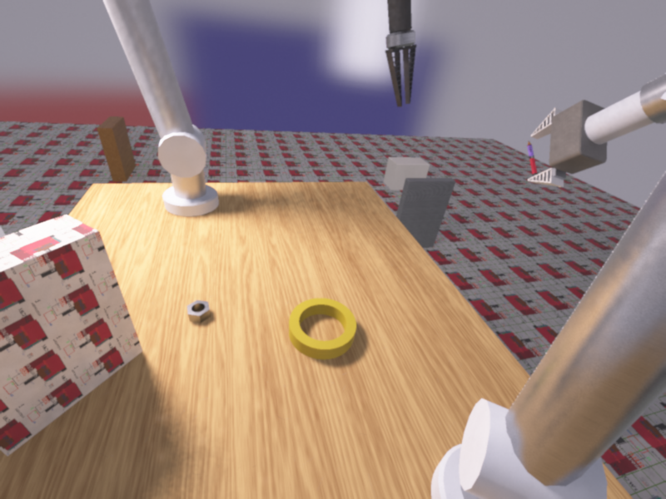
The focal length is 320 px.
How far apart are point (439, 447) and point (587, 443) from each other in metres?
0.21

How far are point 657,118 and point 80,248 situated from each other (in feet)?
2.38

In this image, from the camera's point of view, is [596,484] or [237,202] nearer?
[596,484]

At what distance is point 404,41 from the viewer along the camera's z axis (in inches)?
28.89

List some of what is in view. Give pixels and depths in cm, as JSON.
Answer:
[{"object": "nut", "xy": [198, 315], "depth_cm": 49.8}]

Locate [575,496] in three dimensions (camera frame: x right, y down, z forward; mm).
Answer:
(182, 186, 240)

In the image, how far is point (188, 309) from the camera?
19.89 inches

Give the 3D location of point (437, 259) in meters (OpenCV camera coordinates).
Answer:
(0.764, 0.076, 2.332)

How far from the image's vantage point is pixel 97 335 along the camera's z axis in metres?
0.38

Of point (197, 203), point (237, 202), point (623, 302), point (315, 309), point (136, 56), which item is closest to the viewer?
point (623, 302)

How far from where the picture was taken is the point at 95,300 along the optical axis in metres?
0.36

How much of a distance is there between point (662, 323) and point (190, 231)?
73.9cm

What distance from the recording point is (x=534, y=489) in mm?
247

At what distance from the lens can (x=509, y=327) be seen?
1.84m

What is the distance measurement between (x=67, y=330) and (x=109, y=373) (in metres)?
0.10

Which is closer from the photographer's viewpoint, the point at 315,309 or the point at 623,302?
the point at 623,302

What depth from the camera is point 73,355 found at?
0.36 m

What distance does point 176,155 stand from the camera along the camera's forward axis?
2.239 feet
